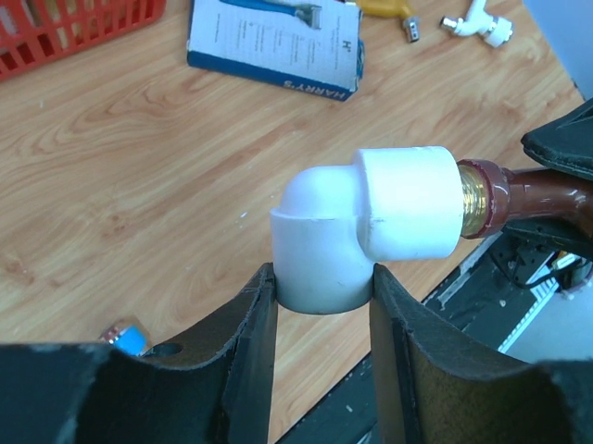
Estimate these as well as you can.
[INFO] measured depth of the spot at pixel (127, 194): 41.1 cm.
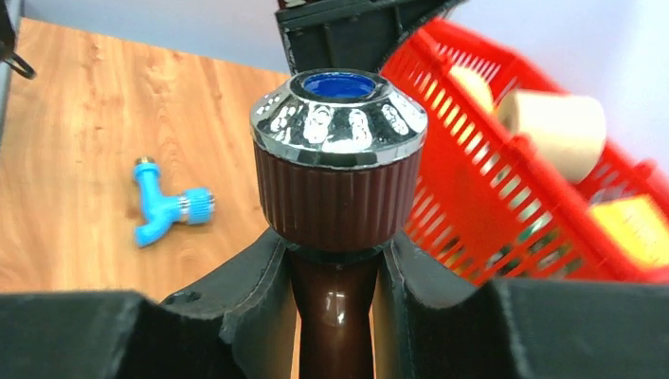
[INFO] measured depth of the spot at pixel (84, 27): 63.2 cm.
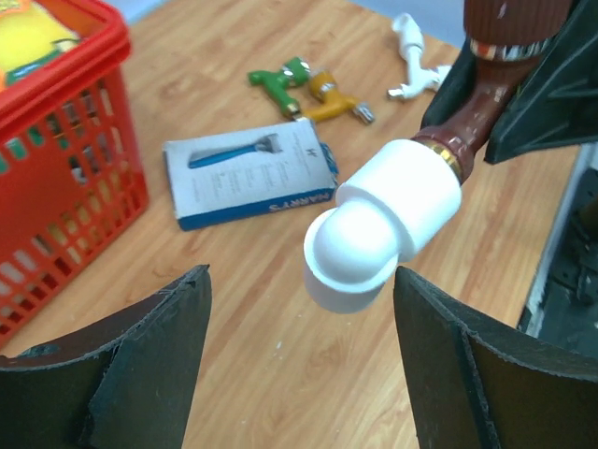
[INFO] measured depth of the spot at pixel (423, 27): 74.1 cm.
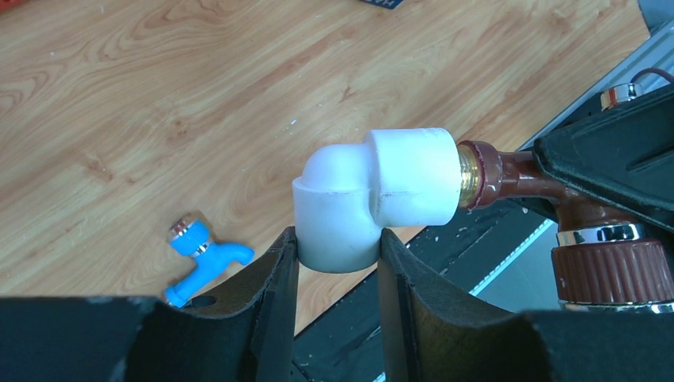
[INFO] measured depth of the spot at pixel (220, 224): 38.7 cm.
